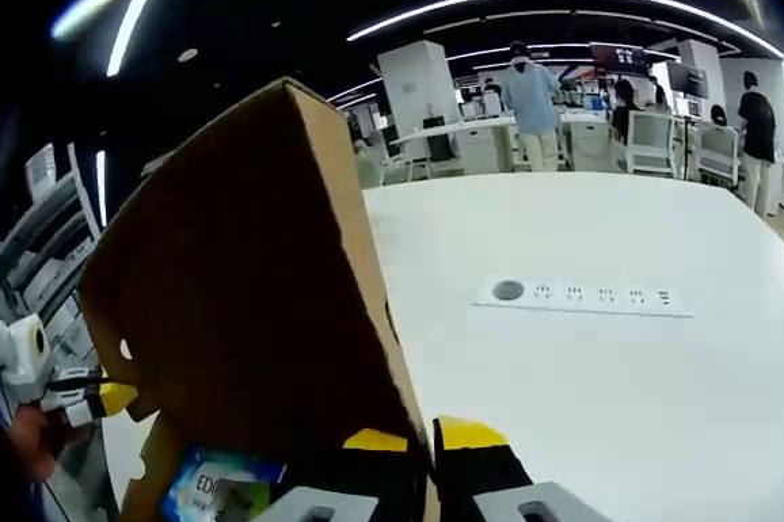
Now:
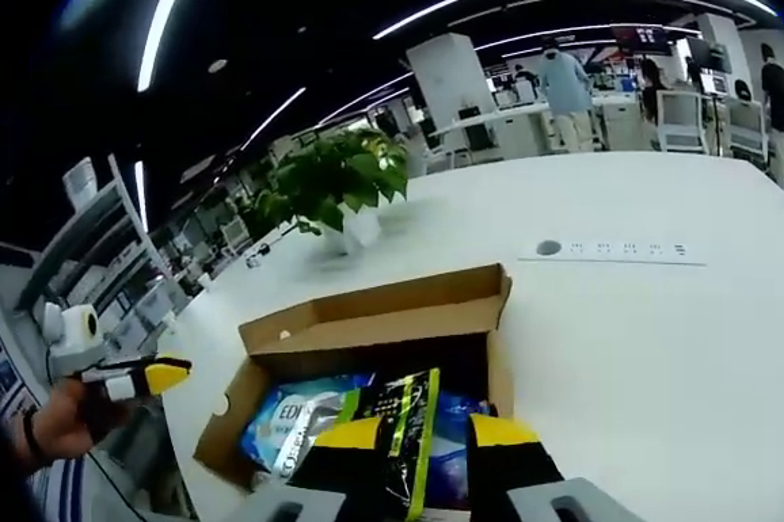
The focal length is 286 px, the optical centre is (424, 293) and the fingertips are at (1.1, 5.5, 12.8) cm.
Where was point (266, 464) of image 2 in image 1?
out of view
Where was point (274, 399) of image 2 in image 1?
[193, 461]
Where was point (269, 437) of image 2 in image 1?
[189, 507]
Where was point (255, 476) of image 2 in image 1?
out of view
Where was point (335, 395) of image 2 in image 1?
[249, 480]
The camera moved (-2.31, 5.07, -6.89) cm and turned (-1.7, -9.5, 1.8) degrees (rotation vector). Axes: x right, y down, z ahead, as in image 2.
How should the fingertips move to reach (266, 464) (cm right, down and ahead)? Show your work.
Match in image 1: out of view, so can't triangulate
Depth by eye ≈ 22.4 cm
Right of the camera ≈ -16.4 cm
Down from the camera ≈ 17.7 cm
From the fingertips = (right, down, depth) - fingertips = (-16.4, 17.7, 22.4) - (1.1, 5.5, 12.8) = (-17.5, 12.2, 9.6) cm
Would the fingertips close on that exact spot? no
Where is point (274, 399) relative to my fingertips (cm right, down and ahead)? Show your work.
Match in image 1: (193, 461)
Lens distortion: too large to triangulate
Depth by eye ≈ 29.8 cm
Right of the camera ≈ -18.3 cm
Down from the camera ≈ 12.9 cm
From the fingertips = (right, down, depth) - fingertips = (-18.3, 12.9, 29.8) - (1.1, 5.5, 12.8) = (-19.4, 7.4, 17.0) cm
Would the fingertips close on that exact spot? no
